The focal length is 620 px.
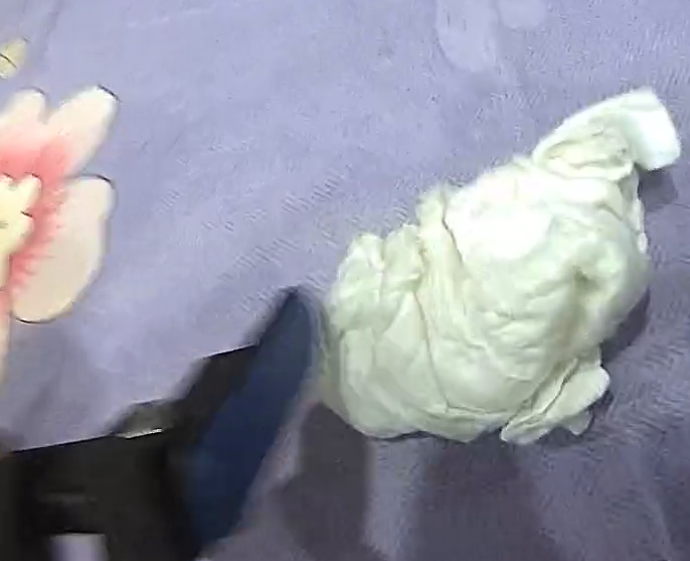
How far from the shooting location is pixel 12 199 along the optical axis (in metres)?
0.24

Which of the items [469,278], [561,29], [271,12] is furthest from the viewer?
[271,12]

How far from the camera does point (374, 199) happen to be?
0.17 m

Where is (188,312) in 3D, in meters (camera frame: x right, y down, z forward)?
(-0.045, 0.011, 0.174)

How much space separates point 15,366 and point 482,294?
0.553ft

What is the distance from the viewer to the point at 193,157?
0.20m

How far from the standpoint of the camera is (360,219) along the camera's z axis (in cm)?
16.4

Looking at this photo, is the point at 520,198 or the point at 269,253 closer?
the point at 520,198

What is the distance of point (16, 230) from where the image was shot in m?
0.23

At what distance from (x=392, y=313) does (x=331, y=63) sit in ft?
0.36

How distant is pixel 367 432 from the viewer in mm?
132

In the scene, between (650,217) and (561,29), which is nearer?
(650,217)

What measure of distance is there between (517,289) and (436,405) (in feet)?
0.09

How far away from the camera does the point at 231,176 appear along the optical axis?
0.626ft

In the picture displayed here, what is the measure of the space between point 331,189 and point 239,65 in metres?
0.08

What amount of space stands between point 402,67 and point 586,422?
0.12 metres

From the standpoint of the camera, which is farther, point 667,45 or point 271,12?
point 271,12

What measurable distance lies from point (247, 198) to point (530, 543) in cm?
12.2

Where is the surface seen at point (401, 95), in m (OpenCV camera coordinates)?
(0.016, -0.055, 0.178)

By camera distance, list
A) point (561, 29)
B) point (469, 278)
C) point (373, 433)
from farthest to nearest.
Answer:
point (561, 29)
point (373, 433)
point (469, 278)

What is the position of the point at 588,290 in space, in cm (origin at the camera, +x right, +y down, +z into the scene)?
(4.2, 0.3, 10.2)

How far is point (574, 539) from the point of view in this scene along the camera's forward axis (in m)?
0.11

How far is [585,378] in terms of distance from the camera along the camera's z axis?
0.358 ft
